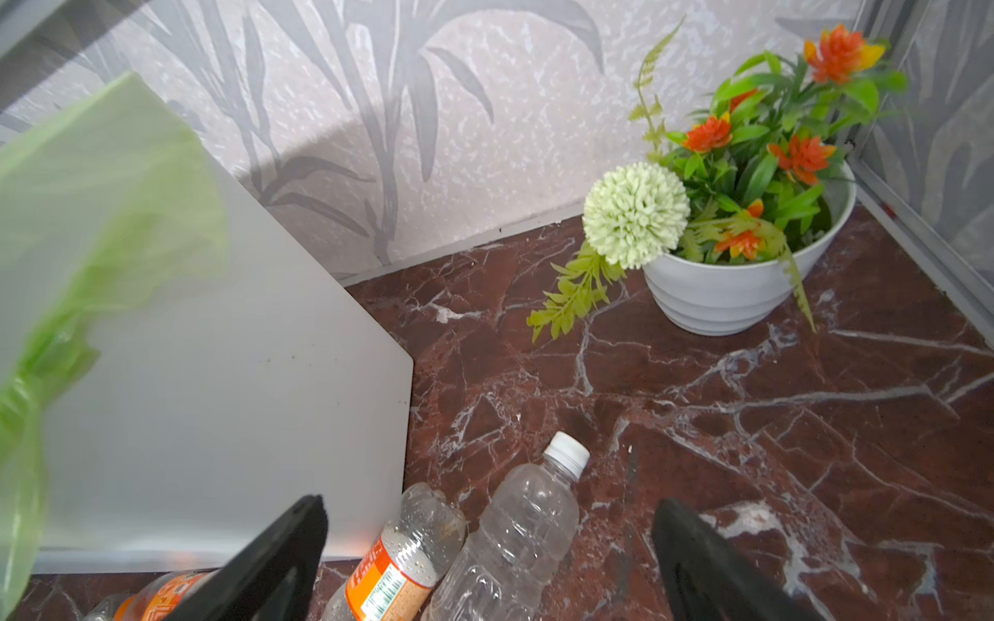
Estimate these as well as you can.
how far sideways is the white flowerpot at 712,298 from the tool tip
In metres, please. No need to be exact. 0.17 m to the right.
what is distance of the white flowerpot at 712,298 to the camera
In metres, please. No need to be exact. 0.25 m.
